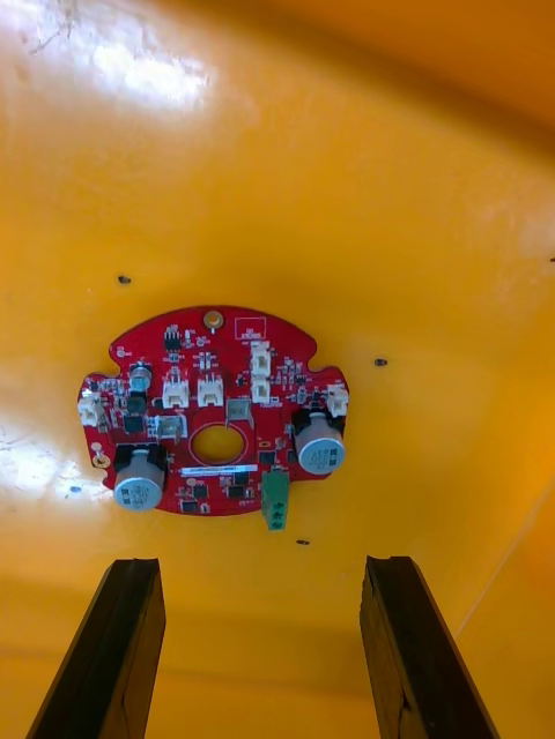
In terms of distance to the camera, which is greater: the round red circuit board at [221, 410] or pixel [242, 706]?
=> Pixel [242, 706]
What's the length of the vector from the round red circuit board at [221, 410] to pixel [170, 502]? A rough figure will do.
=> About 48mm
Which is the more distant of pixel [456, 29] and pixel [485, 320]?
=> Pixel [485, 320]
Would you say pixel [430, 165] sits under 200mm away from the camera?
=> Yes
